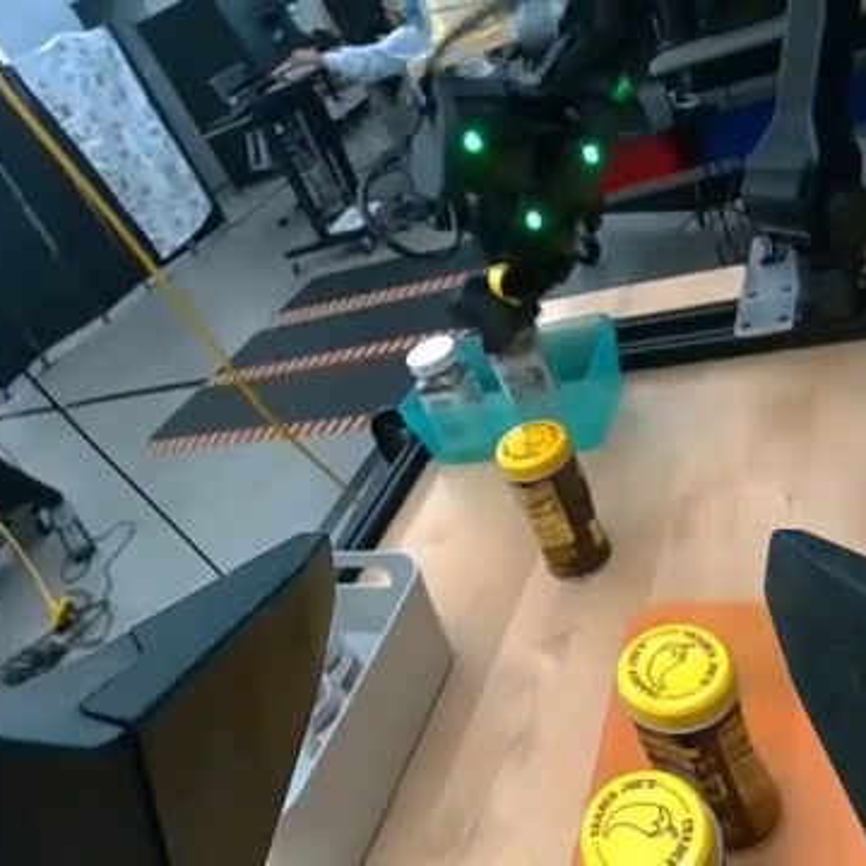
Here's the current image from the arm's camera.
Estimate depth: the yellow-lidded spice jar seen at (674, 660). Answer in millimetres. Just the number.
330
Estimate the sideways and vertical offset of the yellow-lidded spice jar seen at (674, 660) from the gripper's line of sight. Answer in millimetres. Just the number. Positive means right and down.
[+76, +145]
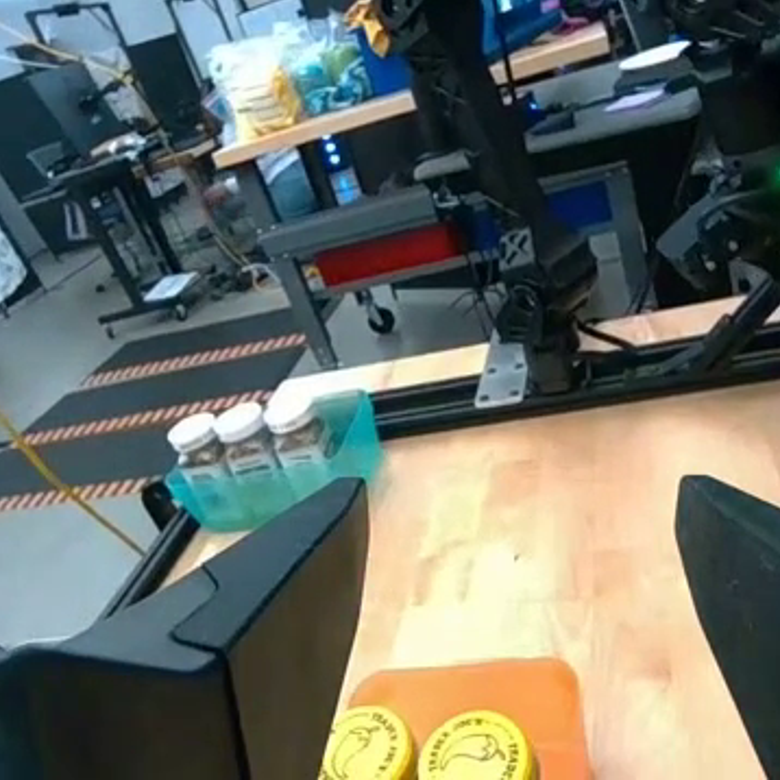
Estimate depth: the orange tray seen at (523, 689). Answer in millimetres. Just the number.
371
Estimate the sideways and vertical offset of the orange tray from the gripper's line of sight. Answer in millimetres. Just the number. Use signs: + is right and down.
[+28, +217]
